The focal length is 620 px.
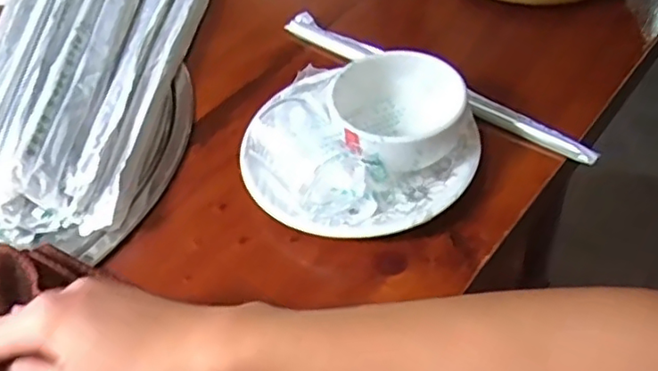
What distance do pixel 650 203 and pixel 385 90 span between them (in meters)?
1.122

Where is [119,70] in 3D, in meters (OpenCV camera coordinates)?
(-0.166, -0.092, 0.503)

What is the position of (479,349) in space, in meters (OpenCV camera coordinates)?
(0.067, 0.073, 0.272)

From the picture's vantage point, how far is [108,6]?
0.547 meters

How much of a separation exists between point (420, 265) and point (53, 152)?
26.1 centimetres

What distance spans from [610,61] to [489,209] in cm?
22.4

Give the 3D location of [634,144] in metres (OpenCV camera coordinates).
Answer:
(0.657, -0.087, 1.288)

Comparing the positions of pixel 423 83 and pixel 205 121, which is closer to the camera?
pixel 423 83

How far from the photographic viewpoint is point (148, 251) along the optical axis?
42.0 cm

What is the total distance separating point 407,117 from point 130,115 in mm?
210

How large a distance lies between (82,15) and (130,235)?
219 mm

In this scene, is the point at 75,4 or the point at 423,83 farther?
the point at 75,4

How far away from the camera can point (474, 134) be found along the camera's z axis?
42.5 cm

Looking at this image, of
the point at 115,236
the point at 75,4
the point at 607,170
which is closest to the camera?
the point at 115,236

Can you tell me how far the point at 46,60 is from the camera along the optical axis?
0.505 metres

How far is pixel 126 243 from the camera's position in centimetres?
42.9

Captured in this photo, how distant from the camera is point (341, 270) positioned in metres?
0.392

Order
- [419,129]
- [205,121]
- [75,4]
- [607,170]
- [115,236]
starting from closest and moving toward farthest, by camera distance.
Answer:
[419,129] < [115,236] < [205,121] < [75,4] < [607,170]

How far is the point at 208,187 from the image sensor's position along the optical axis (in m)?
0.450

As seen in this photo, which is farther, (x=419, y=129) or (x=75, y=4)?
(x=75, y=4)

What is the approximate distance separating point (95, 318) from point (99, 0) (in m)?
0.344

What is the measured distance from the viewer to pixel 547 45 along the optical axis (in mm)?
555

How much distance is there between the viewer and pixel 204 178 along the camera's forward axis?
0.456 meters
